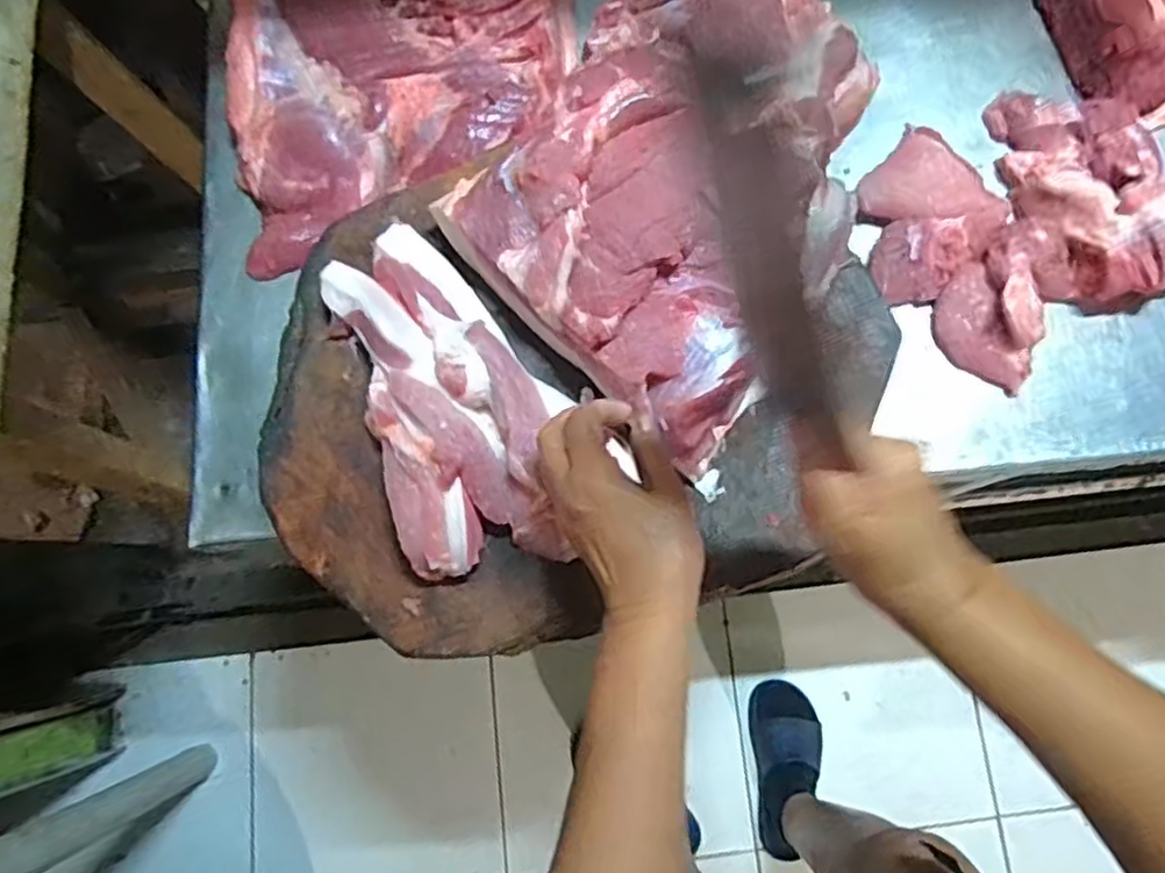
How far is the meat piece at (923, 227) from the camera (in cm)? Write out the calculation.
Edge pixels: (976, 170), (871, 276)
Real span ≈ 13.6 cm
Span in the image = √((976 - 871)² + (276 - 170)²) = 149 px
Focal length ≈ 730 px
Depth = focal length · real span / span in the image = 730 · 13.6 / 149 = 66.6 cm
